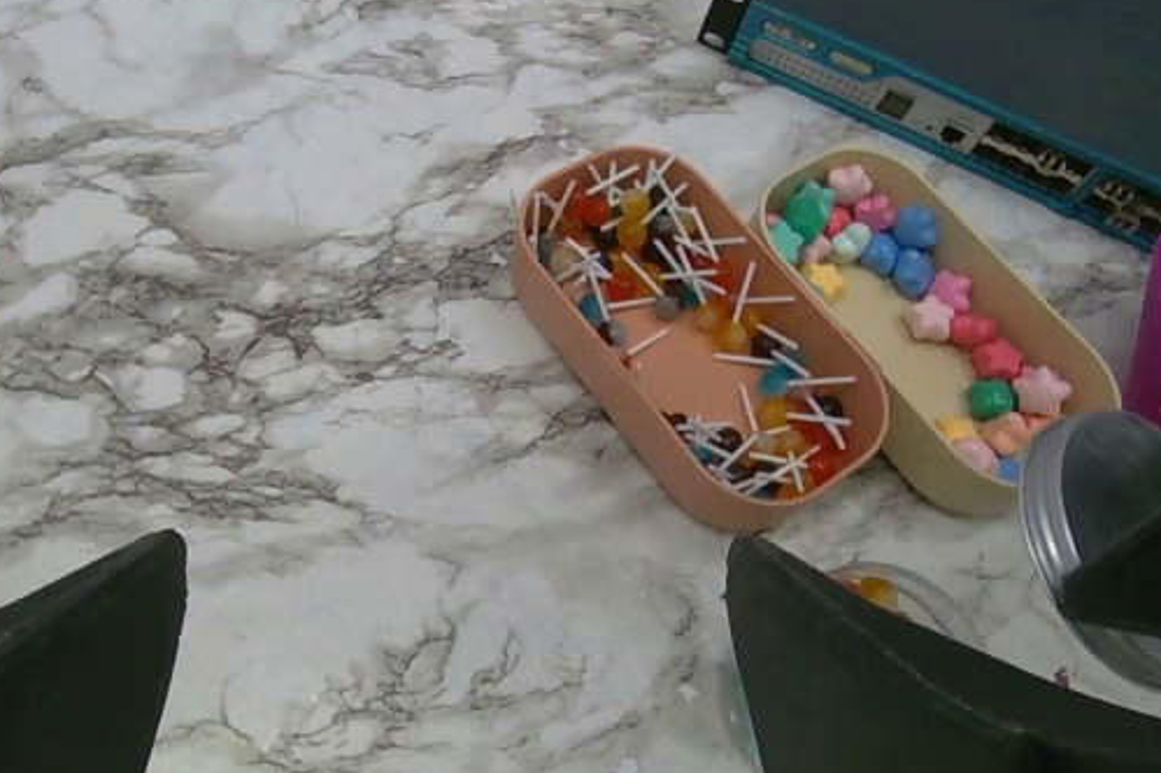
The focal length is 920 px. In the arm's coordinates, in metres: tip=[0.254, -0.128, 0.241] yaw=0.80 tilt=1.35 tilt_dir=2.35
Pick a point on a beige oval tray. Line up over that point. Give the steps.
Beige oval tray: pixel (924, 373)
Spot straight below the gripper: (408, 758)
Gap right in the picture ≈ 0.247 m
Gap up in the picture ≈ 0.184 m
Picture right, in the arm's axes = (cos(yaw), sin(yaw)) = (cos(0.80), sin(0.80)) = (0.697, 0.717)
Picture up, in the arm's axes = (-sin(yaw), cos(yaw)) = (-0.717, 0.697)
Move = gap right × picture right + gap up × picture up = 0.247 × (0.697, 0.717) + 0.184 × (-0.717, 0.697) = (0.040, 0.305) m
Target = tip + move = (0.254, -0.128) + (0.040, 0.305) = (0.294, 0.177) m
Distance to move = √(0.040² + 0.305²) = 0.308 m
Lined up already (within 0.02 m)? 0.308 ≥ 0.02, so no
